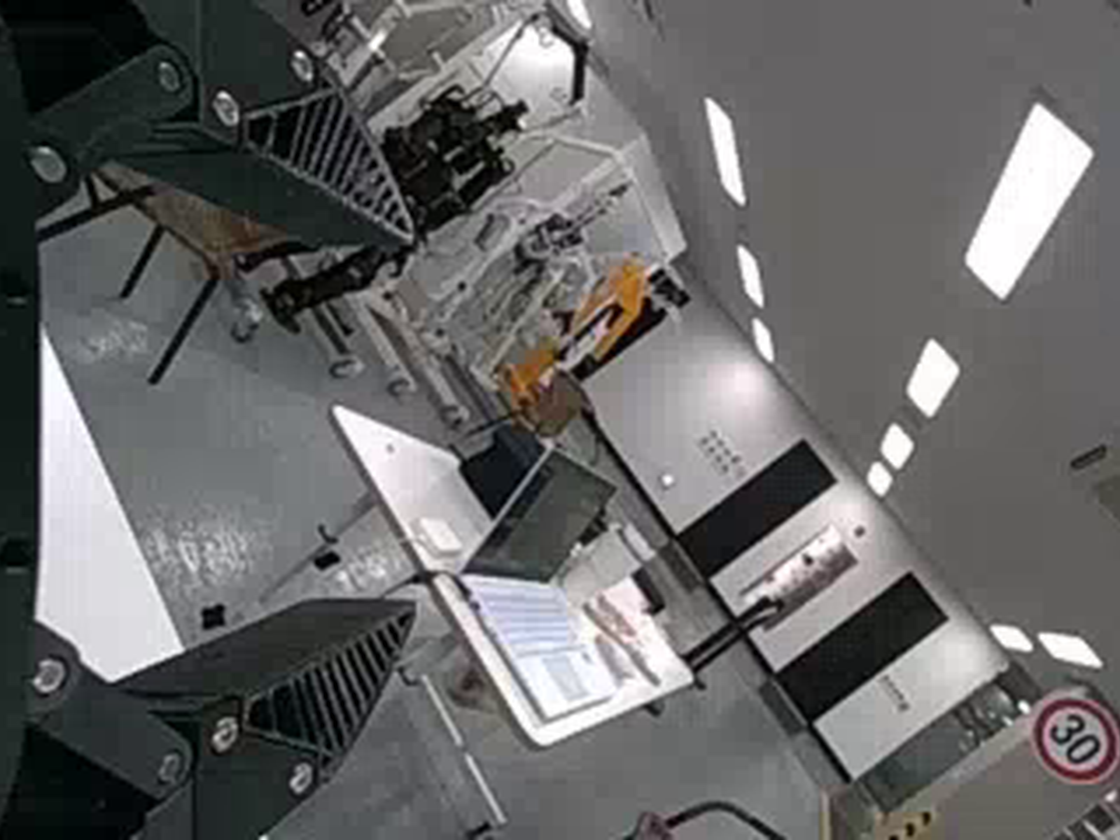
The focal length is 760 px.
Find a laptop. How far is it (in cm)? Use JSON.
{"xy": [558, 498], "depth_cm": 124.2}
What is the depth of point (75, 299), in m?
2.112
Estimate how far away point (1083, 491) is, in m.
4.319
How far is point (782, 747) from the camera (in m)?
7.387
